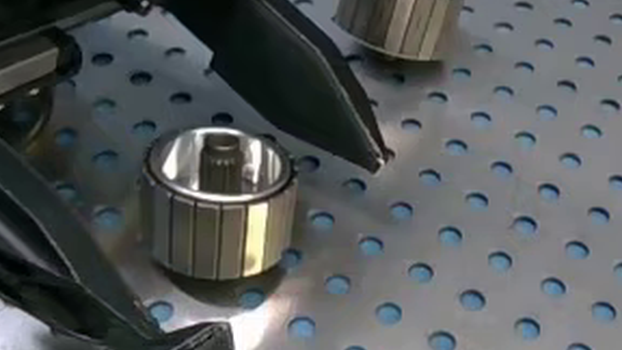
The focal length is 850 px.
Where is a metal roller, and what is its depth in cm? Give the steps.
Position in the image: (219, 197)
Edges: (219, 126), (219, 281)
Apparent size = 281 - 126 = 155 px
Actual size ≈ 3.8 cm
Distance = focal length × actual size / apparent size = 850 × 3.8 / 155 = 20.8 cm
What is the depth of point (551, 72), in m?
0.28
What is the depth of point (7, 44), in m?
0.17
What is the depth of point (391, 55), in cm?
25.5
